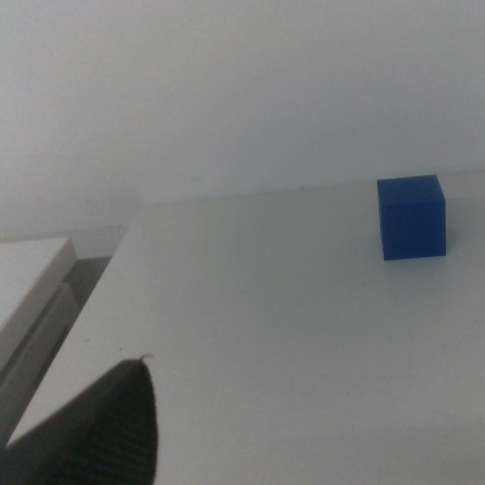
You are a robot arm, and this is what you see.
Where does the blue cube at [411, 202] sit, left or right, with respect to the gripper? right
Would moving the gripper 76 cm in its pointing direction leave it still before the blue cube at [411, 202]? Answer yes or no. no
